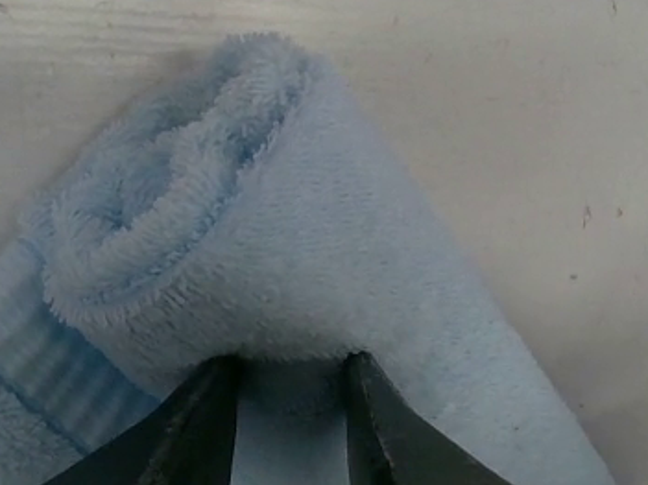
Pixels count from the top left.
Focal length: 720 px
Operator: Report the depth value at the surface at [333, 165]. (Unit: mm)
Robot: Its depth is about 142mm.
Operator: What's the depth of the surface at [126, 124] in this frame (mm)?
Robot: 142mm from the camera.
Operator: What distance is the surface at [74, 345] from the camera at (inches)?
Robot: I'd estimate 5.5in.
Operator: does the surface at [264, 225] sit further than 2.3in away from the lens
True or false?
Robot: true
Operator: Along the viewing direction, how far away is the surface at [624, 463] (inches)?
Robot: Around 10.5in.
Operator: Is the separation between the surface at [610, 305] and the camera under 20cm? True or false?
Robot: false
